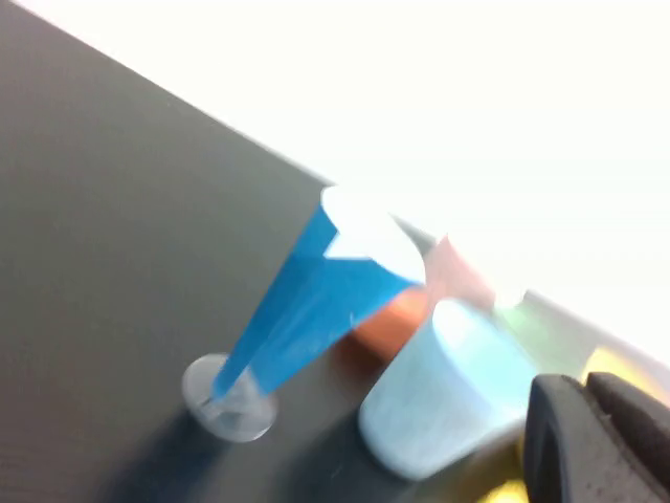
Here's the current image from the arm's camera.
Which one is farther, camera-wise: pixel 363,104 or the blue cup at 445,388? Pixel 363,104, I'd say.
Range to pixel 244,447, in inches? I'd estimate 12.5in.
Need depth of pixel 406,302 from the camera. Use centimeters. 47.7cm from the camera.
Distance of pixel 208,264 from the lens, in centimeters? Looks like 41.5cm.
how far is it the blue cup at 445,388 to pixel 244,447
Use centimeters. Around 11.0cm, point to point.
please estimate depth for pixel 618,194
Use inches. Approximately 29.1in.
